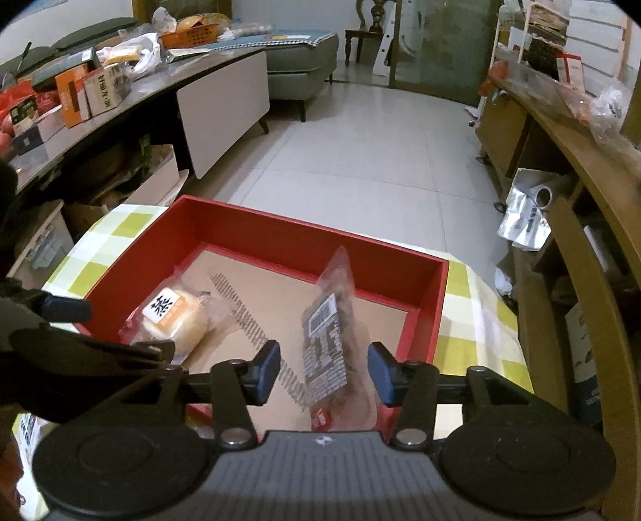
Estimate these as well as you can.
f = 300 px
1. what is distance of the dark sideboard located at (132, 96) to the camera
0.467 metres
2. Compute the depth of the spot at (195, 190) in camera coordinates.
0.878 metres
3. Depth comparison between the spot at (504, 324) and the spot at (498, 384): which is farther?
the spot at (504, 324)
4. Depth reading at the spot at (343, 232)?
0.253 metres
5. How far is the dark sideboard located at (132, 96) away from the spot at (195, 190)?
0.426 metres
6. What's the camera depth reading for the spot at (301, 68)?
1.008 metres
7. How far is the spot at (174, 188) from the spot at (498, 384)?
0.760 metres
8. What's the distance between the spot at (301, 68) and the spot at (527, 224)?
1.030 metres
